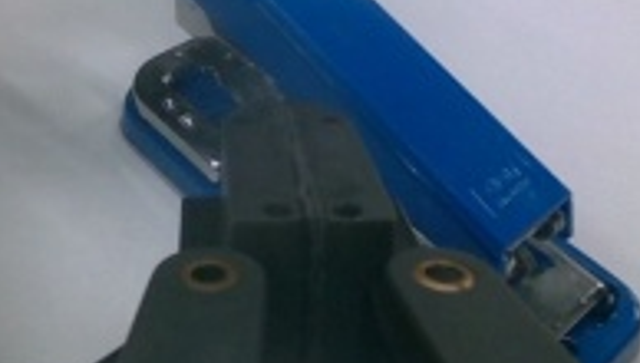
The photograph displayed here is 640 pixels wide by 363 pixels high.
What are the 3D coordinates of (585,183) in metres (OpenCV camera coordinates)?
(0.068, 0.000, 0.198)

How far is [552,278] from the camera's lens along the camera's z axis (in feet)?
0.50

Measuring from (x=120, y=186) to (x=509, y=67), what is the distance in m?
0.12

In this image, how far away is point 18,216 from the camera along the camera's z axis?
6.88 inches

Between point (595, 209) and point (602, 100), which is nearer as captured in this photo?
point (595, 209)

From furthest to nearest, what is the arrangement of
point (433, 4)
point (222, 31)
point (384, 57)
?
point (433, 4) → point (222, 31) → point (384, 57)

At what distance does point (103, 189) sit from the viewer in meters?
0.18

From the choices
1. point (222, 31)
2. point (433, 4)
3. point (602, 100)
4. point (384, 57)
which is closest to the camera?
point (384, 57)

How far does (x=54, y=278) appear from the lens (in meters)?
0.16

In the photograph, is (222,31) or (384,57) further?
(222,31)

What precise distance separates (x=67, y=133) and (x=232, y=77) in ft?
0.18

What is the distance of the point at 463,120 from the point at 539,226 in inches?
0.96

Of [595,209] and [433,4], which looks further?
[433,4]

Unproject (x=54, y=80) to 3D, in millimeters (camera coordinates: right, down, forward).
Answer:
(-82, -31, 212)

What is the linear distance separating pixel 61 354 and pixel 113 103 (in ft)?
0.27

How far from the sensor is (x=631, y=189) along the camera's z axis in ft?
0.65

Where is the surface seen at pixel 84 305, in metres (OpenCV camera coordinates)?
(-0.053, 0.028, 0.159)

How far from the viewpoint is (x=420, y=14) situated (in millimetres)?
248

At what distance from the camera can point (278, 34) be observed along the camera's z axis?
153 mm

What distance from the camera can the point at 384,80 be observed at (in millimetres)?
148

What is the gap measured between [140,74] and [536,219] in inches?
4.26

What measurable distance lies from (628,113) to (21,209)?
17.1cm

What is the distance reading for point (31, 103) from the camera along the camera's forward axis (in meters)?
0.20
